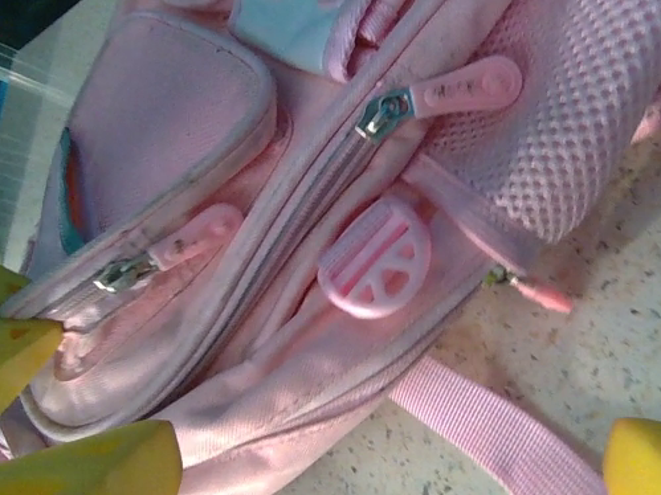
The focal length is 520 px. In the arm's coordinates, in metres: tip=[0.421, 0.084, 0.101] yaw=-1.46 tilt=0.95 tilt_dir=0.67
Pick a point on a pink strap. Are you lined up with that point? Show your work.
Pink strap: pixel (514, 454)
Going straight down, the gripper lands at: (561, 431)
Gap right in the picture ≈ -0.016 m
Gap up in the picture ≈ -0.007 m
Picture right, in the arm's axes = (cos(yaw), sin(yaw)) = (cos(-1.46), sin(-1.46)) = (0.111, -0.994)
Picture up, in the arm's axes = (-sin(yaw), cos(yaw)) = (0.994, 0.111)
Move = gap right × picture right + gap up × picture up = -0.016 × (0.111, -0.994) + (-0.007) × (0.994, 0.111) = (-0.009, 0.015) m
Target = tip + move = (0.421, 0.084) + (-0.009, 0.015) = (0.412, 0.099) m
Distance to move = √((-0.009)² + 0.015²) = 0.017 m
Lined up (within 0.02 m)? 0.017 < 0.02, so yes
